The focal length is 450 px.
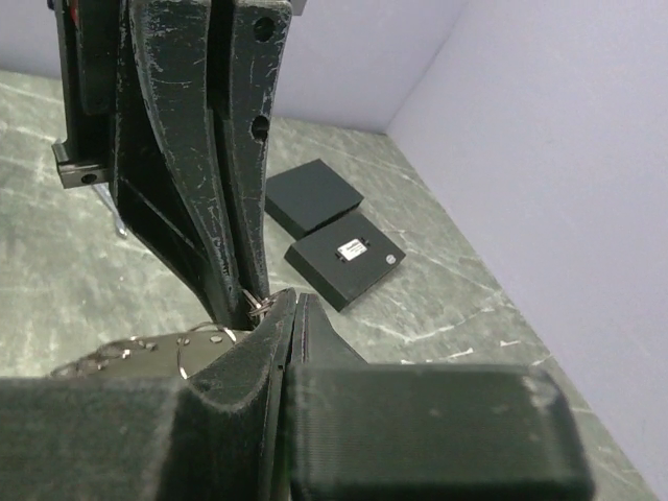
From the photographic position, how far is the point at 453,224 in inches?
32.96

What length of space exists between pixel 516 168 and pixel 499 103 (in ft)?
0.39

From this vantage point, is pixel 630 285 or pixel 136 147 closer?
pixel 136 147

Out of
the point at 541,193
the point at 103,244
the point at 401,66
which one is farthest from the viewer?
the point at 401,66

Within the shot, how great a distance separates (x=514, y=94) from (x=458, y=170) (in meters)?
0.16

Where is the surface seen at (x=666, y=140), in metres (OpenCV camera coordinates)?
(0.420, -0.139, 0.581)

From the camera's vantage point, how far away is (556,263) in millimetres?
697

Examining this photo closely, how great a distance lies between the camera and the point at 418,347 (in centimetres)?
57.6

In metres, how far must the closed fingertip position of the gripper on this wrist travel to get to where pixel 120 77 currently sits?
0.09

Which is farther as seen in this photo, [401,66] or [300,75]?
[401,66]

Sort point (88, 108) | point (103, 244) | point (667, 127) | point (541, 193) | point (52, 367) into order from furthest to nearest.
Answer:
point (541, 193), point (667, 127), point (103, 244), point (52, 367), point (88, 108)

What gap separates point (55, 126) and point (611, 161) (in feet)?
2.41

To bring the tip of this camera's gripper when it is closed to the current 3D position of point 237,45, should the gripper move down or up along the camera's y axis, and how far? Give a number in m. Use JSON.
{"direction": "up", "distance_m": 0.081}

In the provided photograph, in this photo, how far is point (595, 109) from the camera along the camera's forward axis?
2.127ft

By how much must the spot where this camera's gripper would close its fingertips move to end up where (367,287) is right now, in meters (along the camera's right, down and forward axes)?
(0.054, 0.030, 0.436)

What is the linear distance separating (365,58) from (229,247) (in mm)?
766

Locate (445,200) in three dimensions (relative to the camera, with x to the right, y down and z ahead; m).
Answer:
(0.210, -0.094, 0.869)

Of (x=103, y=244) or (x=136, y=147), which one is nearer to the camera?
(x=136, y=147)

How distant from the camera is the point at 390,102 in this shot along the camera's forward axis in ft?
3.11

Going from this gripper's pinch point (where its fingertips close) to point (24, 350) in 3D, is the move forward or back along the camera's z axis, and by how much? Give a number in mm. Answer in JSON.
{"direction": "forward", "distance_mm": 211}

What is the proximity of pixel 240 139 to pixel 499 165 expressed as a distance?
2.312 ft

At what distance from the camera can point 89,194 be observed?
500mm

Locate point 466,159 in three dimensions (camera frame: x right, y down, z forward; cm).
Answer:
(23.9, -16.6, 83.0)

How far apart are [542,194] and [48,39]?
743 millimetres

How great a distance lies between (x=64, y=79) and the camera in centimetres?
14.9

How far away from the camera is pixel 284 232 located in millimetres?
605

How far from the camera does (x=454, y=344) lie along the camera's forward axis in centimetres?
61.1
